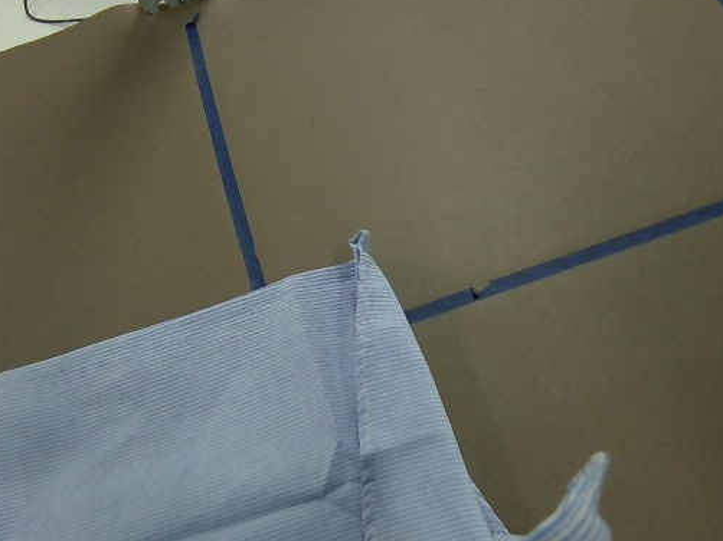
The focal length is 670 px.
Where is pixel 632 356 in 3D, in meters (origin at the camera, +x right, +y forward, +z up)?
(0.151, 0.369, -0.048)

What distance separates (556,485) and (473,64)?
0.322m

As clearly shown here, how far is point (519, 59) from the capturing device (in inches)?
20.05

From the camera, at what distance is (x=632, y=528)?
32.2 centimetres

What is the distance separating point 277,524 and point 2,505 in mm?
163

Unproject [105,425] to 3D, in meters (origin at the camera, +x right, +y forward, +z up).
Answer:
(-0.152, 0.393, -0.092)

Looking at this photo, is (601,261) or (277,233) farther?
(277,233)

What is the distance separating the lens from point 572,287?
0.398 metres

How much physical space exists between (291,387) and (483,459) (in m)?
0.115

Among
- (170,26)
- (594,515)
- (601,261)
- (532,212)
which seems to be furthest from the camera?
(170,26)

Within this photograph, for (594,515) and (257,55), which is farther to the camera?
(257,55)

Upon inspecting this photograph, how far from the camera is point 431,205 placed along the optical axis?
449 mm

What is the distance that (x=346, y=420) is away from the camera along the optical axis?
371 mm

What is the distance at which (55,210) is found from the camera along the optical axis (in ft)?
1.650

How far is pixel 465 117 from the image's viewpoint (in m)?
0.487

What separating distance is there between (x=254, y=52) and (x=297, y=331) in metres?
0.275

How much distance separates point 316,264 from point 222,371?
3.67 inches

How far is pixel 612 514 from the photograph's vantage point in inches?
12.86

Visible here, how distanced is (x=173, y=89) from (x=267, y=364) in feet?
0.914

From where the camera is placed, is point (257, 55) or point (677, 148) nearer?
point (677, 148)

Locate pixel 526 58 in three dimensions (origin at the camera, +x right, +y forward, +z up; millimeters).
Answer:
(125, 509, 161)

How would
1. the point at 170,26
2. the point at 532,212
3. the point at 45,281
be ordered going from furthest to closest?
the point at 170,26
the point at 45,281
the point at 532,212

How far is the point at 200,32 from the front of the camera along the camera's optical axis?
0.589 m
